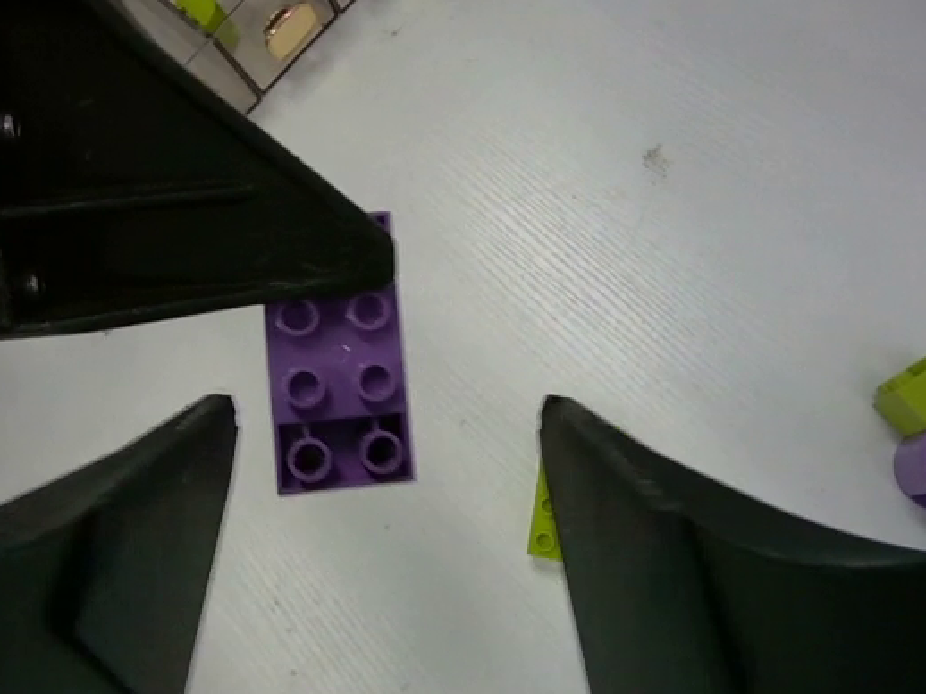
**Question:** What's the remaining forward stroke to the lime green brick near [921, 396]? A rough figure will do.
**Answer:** 0.08 meters.

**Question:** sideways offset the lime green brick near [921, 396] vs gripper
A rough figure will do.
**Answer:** 0.22 meters right.

